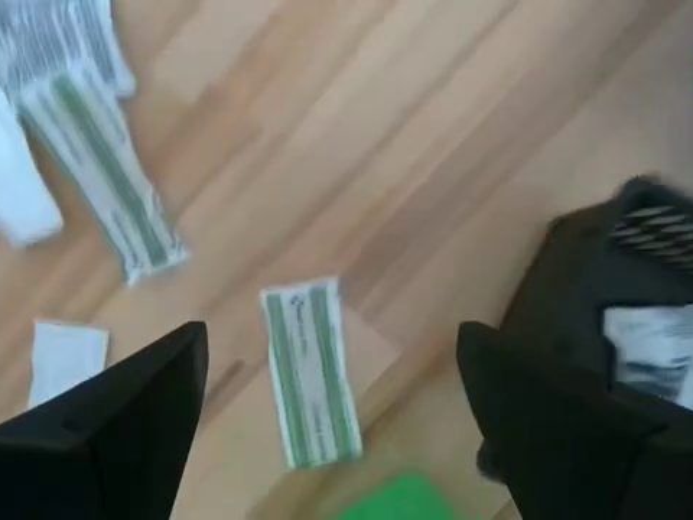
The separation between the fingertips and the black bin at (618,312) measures 6.4 in.
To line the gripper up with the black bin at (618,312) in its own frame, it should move 5.2 in to the right and 1.4 in down.
